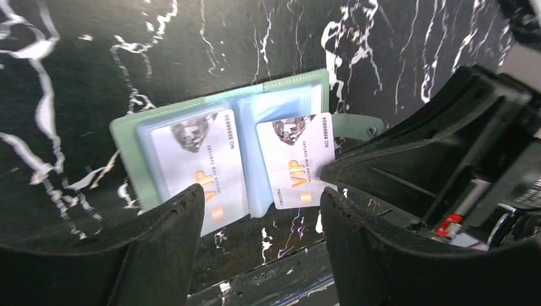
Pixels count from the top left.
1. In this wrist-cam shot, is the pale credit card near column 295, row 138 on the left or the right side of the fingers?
right
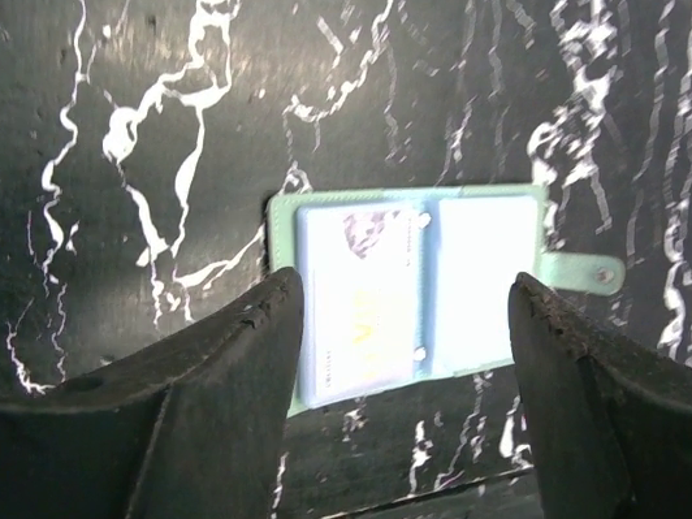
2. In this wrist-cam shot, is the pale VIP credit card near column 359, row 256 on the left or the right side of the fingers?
left
